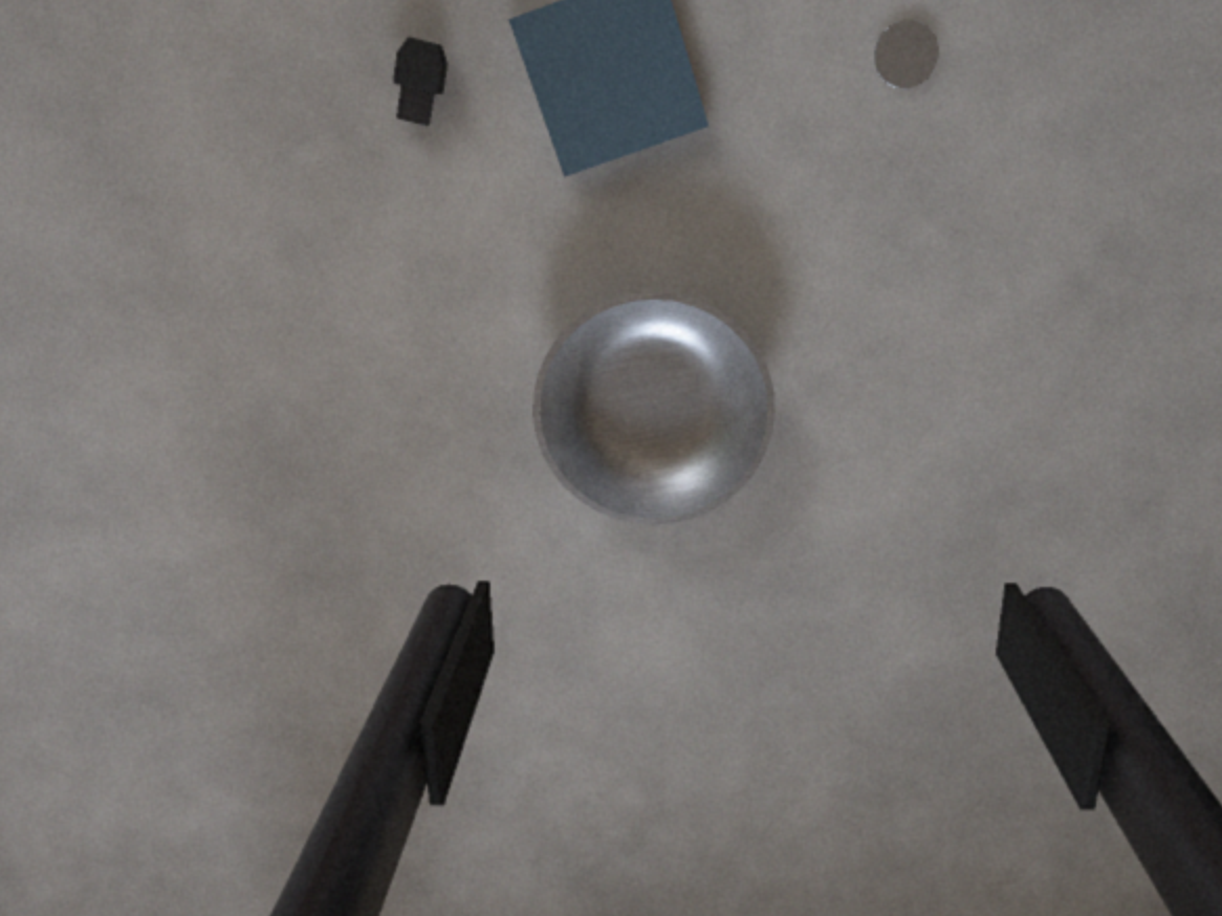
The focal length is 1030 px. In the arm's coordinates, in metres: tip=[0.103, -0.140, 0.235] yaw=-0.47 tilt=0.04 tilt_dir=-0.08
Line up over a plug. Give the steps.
Plug: pixel (420, 78)
Going straight down, the gripper lands at: (684, 306)
Offset right in the picture ≈ -0.097 m
Offset up in the picture ≈ 0.082 m
Picture right, in the arm's axes = (cos(yaw), sin(yaw)) = (cos(-0.47), sin(-0.47)) = (0.892, -0.453)
Picture up, in the arm's axes = (-sin(yaw), cos(yaw)) = (0.453, 0.892)
Move = offset right × picture right + offset up × picture up = -0.097 × (0.892, -0.453) + 0.082 × (0.453, 0.892) = (-0.049, 0.117) m
Target = tip + move = (0.103, -0.140) + (-0.049, 0.117) = (0.054, -0.023) m
Length of the move = √((-0.049)² + 0.117²) = 0.127 m
Lined up before the move (within 0.02 m)? 0.127 ≥ 0.02, so no
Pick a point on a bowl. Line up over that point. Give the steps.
Bowl: pixel (652, 407)
Going straight down, the gripper lands at: (684, 306)
Offset right in the picture ≈ -0.013 m
Offset up in the picture ≈ -0.046 m
Picture right, in the arm's axes = (cos(yaw), sin(yaw)) = (cos(-0.47), sin(-0.47)) = (0.892, -0.453)
Picture up, in the arm's axes = (-sin(yaw), cos(yaw)) = (0.453, 0.892)
Move = offset right × picture right + offset up × picture up = -0.013 × (0.892, -0.453) + (-0.046) × (0.453, 0.892) = (-0.032, -0.035) m
Target = tip + move = (0.103, -0.140) + (-0.032, -0.035) = (0.071, -0.175) m
Length of the move = √((-0.032)² + (-0.035)²) = 0.047 m
Lined up before the move (within 0.02 m)? 0.047 ≥ 0.02, so no
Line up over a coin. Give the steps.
Coin: pixel (906, 53)
Going straight down, the gripper lands at: (684, 306)
Offset right in the picture ≈ 0.083 m
Offset up in the picture ≈ 0.090 m
Picture right, in the arm's axes = (cos(yaw), sin(yaw)) = (cos(-0.47), sin(-0.47)) = (0.892, -0.453)
Picture up, in the arm's axes = (-sin(yaw), cos(yaw)) = (0.453, 0.892)
Move = offset right × picture right + offset up × picture up = 0.083 × (0.892, -0.453) + 0.090 × (0.453, 0.892) = (0.115, 0.043) m
Target = tip + move = (0.103, -0.140) + (0.115, 0.043) = (0.218, -0.097) m
Length of the move = √(0.115² + 0.043²) = 0.123 m
Lined up before the move (within 0.02 m)? 0.123 ≥ 0.02, so no
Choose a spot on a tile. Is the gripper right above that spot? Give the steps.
Tile: pixel (611, 72)
Going straight down, the gripper lands at: (684, 306)
Offset right in the picture ≈ -0.027 m
Offset up in the picture ≈ 0.085 m
Picture right, in the arm's axes = (cos(yaw), sin(yaw)) = (cos(-0.47), sin(-0.47)) = (0.892, -0.453)
Picture up, in the arm's axes = (-sin(yaw), cos(yaw)) = (0.453, 0.892)
Move = offset right × picture right + offset up × picture up = -0.027 × (0.892, -0.453) + 0.085 × (0.453, 0.892) = (0.014, 0.088) m
Target = tip + move = (0.103, -0.140) + (0.014, 0.088) = (0.117, -0.052) m
Length of the move = √(0.014² + 0.088²) = 0.089 m
Lined up (within 0.02 m)? 0.089 ≥ 0.02, so no
